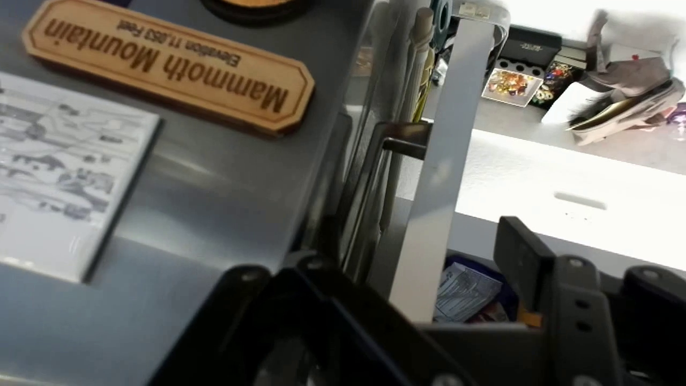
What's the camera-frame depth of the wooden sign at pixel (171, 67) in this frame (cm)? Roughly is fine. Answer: 15
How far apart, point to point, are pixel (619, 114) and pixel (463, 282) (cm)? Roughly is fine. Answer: 49
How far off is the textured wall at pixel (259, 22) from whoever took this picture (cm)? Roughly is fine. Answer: Textured wall not found
